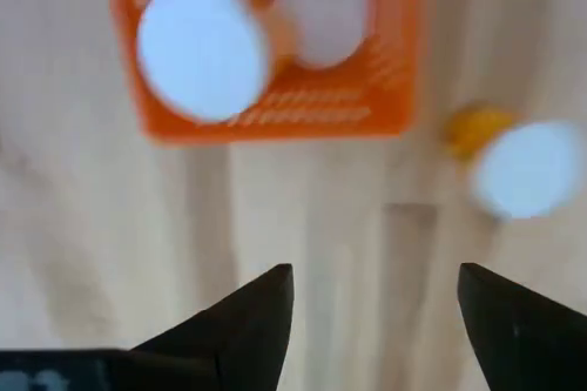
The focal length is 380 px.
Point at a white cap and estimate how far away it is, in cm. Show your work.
Location: (203, 54)
Edge pixels: (139, 61), (268, 61)
Size in pixels = 268 - 139 = 129 px
Real size ≈ 4.4 cm
Distance = focal length · real size / size in pixels = 380 · 4.4 / 129 = 13.0 cm
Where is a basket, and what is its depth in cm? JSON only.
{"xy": [349, 100], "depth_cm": 17.9}
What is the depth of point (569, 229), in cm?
26.0
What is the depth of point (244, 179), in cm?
22.4
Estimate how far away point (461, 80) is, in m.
0.209
